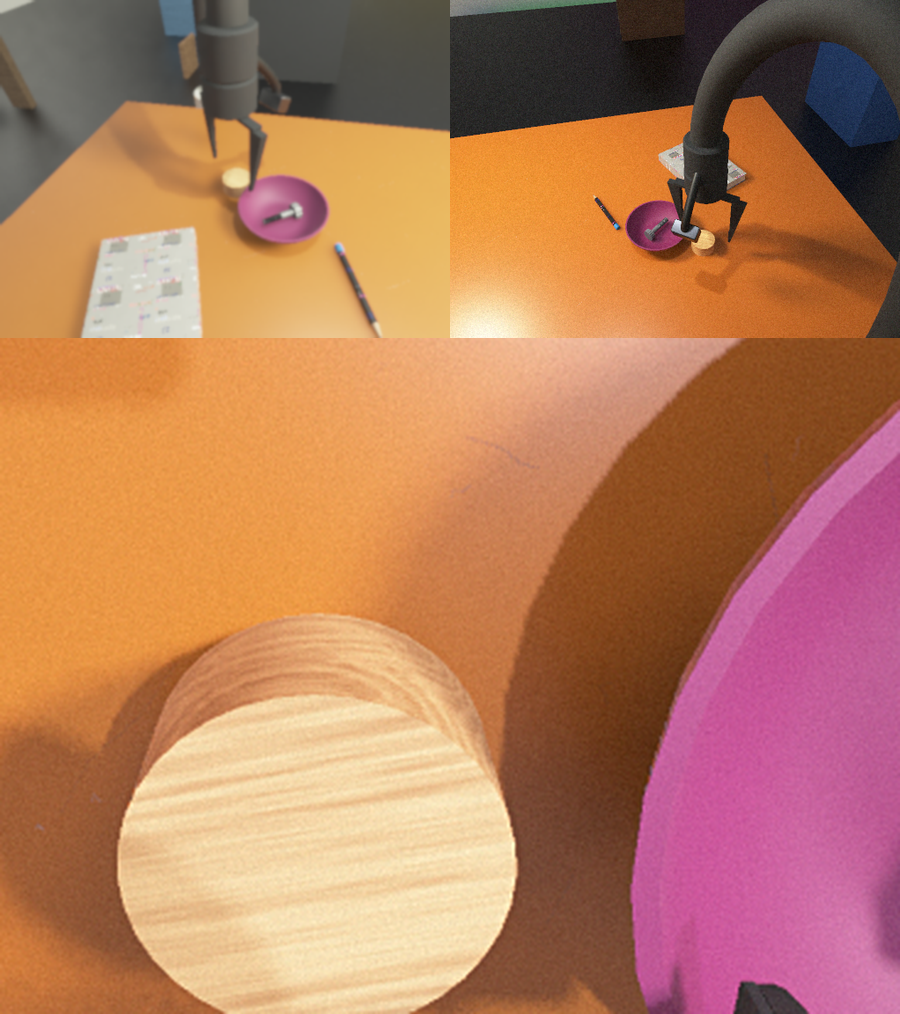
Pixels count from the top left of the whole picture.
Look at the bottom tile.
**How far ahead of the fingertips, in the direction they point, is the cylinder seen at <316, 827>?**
~0.013 metres

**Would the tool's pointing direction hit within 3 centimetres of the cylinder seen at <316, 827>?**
yes

